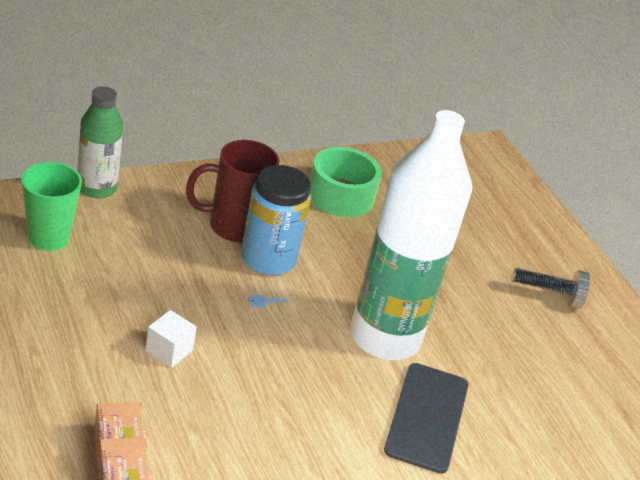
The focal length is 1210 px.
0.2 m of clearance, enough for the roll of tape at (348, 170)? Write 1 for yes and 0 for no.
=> 1
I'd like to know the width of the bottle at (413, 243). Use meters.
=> roughly 0.09 m
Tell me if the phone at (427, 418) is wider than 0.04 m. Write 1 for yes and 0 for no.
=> 1
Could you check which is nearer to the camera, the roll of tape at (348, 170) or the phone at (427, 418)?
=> the phone
